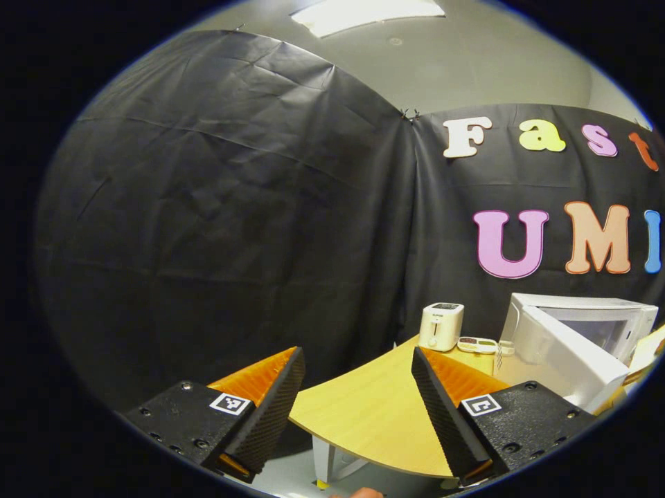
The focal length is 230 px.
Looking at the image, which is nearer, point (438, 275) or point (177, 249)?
point (177, 249)

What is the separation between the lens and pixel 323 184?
2.016 ft

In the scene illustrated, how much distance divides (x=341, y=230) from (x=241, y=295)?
1.171ft

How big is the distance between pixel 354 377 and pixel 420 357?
1.324ft

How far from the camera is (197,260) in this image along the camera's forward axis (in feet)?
1.280

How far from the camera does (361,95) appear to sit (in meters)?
0.765

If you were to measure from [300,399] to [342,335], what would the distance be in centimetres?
32.4

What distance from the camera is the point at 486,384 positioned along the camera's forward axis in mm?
67

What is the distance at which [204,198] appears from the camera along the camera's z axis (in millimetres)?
401

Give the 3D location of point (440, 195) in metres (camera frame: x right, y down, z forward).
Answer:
(0.485, -0.282, 0.891)

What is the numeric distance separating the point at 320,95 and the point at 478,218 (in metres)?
0.803

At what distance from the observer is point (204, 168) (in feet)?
1.291

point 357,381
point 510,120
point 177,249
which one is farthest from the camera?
point 510,120

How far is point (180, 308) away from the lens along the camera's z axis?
35.4 centimetres

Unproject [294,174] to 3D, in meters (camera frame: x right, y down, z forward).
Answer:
(-0.105, -0.221, 0.548)

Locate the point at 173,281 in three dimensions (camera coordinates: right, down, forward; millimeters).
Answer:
(-317, 70, 351)

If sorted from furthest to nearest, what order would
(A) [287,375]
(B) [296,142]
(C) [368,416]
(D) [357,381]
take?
(B) [296,142], (D) [357,381], (C) [368,416], (A) [287,375]

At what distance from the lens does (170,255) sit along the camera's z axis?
0.349m

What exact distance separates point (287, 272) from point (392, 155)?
29.53 inches

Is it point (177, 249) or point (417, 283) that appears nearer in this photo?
point (177, 249)

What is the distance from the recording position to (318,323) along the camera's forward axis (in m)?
0.575

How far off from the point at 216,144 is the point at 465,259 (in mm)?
940

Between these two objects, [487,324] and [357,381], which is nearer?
[357,381]
